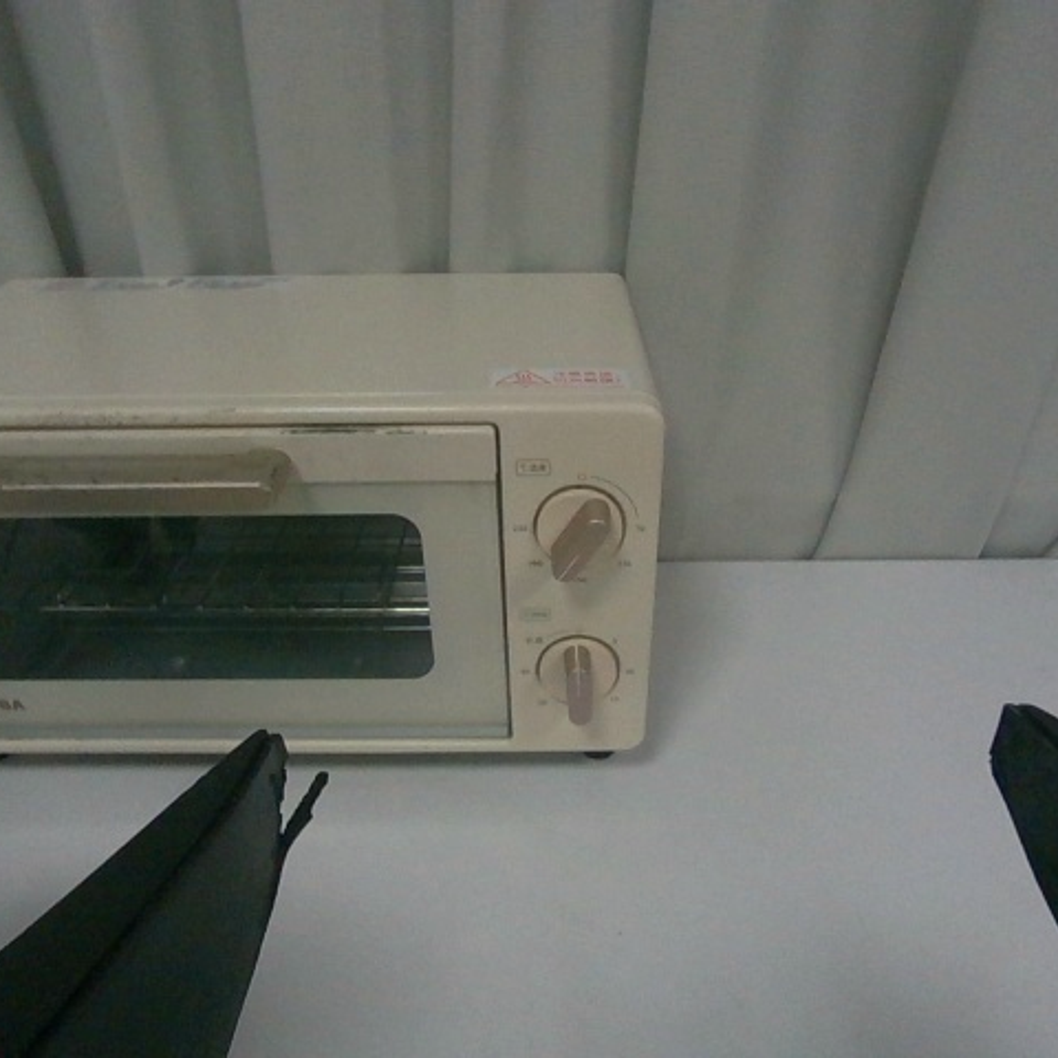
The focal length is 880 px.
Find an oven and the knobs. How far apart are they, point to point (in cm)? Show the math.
Oven: at (247, 508), depth ≈ 31.7 cm
Knobs: at (587, 536), depth ≈ 34.7 cm
Offset across the image ≈ 12.5 cm
Depth offset = 34.7 − 31.7 = 3.0 cm
Straight-line distance = √(offset across the image² + depth offset²) = √(12.5² + 3.0²) = 12.9 cm
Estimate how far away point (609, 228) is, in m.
0.491
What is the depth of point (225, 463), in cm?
32.3
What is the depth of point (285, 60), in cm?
43.1
